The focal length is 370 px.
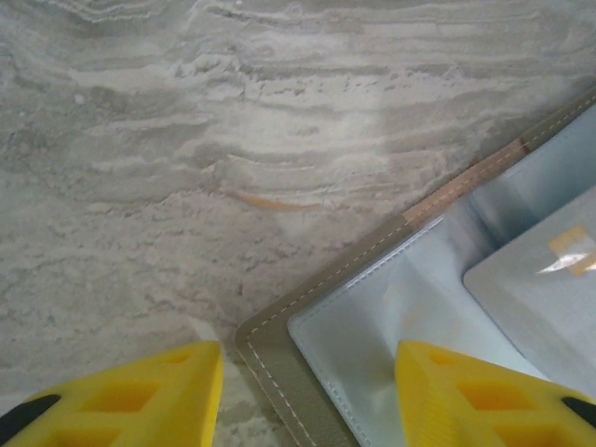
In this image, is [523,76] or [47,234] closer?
[47,234]

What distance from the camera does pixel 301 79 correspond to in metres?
0.108

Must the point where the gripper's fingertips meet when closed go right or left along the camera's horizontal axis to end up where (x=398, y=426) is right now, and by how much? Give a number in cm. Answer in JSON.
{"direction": "right", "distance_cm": 2.5}

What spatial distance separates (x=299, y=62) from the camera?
10.8cm

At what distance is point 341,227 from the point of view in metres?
0.105

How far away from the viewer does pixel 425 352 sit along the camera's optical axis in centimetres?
8.1

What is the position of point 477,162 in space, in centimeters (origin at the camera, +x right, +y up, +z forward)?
(5.4, 1.9, 11.2)

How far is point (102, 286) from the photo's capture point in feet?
0.310

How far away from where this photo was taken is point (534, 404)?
0.061m

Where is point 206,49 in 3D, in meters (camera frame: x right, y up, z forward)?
(-0.028, 0.050, 0.105)

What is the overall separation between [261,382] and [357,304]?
0.033 meters

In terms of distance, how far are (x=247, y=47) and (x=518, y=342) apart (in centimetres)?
11.5

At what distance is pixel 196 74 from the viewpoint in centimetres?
10.4

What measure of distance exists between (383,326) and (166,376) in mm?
58

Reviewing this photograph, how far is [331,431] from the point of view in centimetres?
9.8

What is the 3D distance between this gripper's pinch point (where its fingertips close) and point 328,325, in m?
0.012

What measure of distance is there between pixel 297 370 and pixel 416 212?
0.056m

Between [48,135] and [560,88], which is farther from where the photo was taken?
[560,88]

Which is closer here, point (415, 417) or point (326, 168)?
point (415, 417)

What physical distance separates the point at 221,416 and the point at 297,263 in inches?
1.77

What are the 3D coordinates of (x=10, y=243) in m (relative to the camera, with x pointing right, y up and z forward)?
(-0.075, -0.005, 0.093)

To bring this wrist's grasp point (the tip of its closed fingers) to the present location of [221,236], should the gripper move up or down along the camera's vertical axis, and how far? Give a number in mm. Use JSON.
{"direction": "up", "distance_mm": 32}

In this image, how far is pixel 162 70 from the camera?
103mm

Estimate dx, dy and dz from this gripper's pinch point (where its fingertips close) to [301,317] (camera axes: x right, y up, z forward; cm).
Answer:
(-0.2, 1.0, 0.7)
